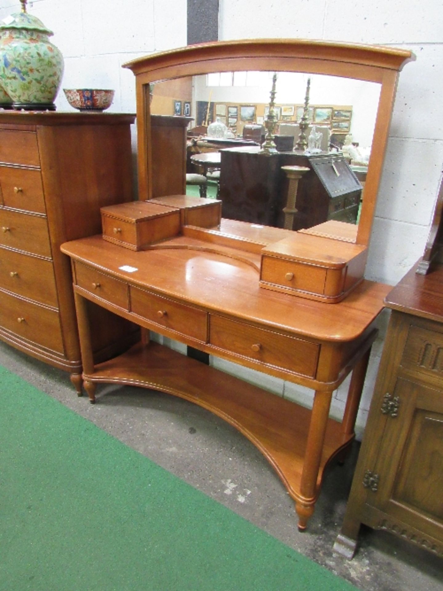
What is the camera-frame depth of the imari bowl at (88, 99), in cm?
202.0
